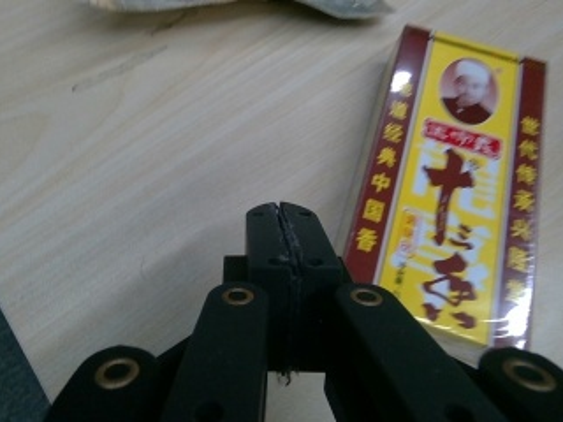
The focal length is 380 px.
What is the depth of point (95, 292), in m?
0.14
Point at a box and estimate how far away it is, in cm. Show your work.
Location: (440, 245)
Edges: (362, 183), (538, 208)
Apparent size = √((538 − 362)² + (208 − 183)²) = 178 px
True size ≈ 6.0 cm
Depth = focal length × true size ÷ apparent size = 380 × 6.0 ÷ 178 = 12.8 cm
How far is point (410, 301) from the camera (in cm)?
11.9
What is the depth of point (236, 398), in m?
0.05
